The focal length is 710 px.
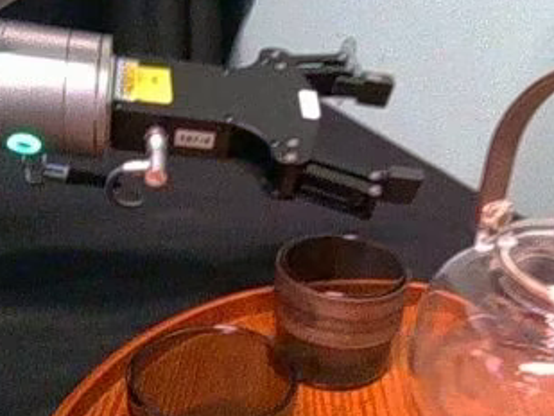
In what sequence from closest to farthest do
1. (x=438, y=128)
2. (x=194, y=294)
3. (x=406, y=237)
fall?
(x=194, y=294) < (x=406, y=237) < (x=438, y=128)

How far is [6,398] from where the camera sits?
36.0 centimetres

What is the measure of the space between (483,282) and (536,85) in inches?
3.72

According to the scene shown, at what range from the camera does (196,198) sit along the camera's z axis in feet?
1.968

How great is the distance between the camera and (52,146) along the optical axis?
1.162 feet

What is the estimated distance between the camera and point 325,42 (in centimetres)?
89.1

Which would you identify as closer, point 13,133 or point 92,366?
point 13,133

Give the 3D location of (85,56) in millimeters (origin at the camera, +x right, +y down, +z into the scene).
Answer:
(-84, -67, 345)

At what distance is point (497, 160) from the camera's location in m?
0.350

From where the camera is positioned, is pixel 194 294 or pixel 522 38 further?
pixel 522 38

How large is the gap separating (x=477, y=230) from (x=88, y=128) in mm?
194

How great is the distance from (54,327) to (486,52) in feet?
1.451

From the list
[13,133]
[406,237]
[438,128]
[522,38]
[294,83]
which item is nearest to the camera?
[13,133]

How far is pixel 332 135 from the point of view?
30.85 inches

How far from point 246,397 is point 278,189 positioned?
0.335 feet

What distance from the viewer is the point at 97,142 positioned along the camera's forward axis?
35.2 centimetres

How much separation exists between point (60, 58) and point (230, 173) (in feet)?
1.054

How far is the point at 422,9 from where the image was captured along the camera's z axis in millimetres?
718

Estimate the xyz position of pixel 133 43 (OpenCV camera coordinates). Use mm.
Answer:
(-191, -222, 1044)

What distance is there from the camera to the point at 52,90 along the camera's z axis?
0.340 metres

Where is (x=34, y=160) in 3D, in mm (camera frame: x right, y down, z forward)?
(-122, -23, 391)

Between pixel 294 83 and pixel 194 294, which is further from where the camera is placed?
pixel 194 294

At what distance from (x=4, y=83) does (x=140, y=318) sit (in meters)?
0.156
